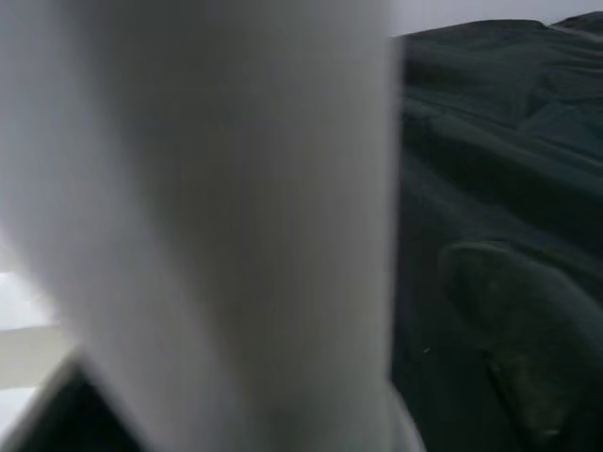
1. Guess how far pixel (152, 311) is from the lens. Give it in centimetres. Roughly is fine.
12 cm.
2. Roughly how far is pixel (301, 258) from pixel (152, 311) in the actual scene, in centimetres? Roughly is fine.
5 cm.
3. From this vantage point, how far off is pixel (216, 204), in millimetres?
112 mm.
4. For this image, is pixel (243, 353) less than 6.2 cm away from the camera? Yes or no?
No.
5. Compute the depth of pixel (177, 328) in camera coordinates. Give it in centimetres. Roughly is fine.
11 cm.
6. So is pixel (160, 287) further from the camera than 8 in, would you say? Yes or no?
No.
